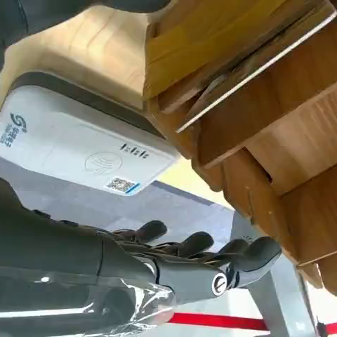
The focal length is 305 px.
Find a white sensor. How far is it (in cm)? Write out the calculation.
Position in the image: (83, 149)
Edge pixels: (2, 105), (159, 173)
Size in the image = √((159 − 2)² + (173 − 105)²) = 171 px
Actual size ≈ 12.0 cm
Depth = focal length × actual size ÷ size in the image = 305 × 12.0 ÷ 171 = 21.4 cm
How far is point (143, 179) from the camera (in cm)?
26.2
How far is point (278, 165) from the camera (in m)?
0.202
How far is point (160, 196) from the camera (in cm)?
212.4
